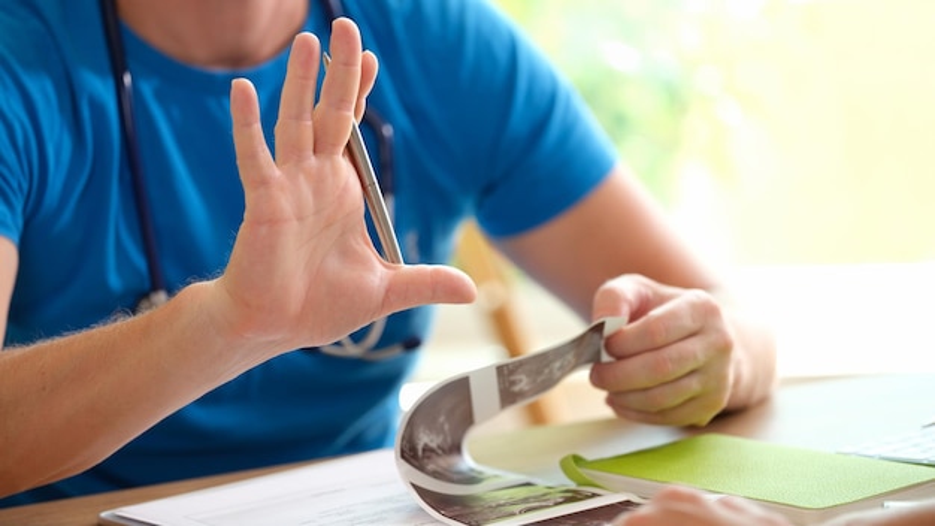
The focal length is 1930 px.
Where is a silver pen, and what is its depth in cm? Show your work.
Location: (371, 190)
Edges: (326, 53), (396, 263)
Apparent size = √((396 − 326)² + (263 − 53)²) = 221 px
Physical size ≈ 13.0 cm
Depth = focal length × physical size / apparent size = 1930 × 13.0 / 221 = 113.5 cm
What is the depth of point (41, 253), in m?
1.389
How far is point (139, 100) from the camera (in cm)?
143.2
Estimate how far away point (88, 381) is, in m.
1.147
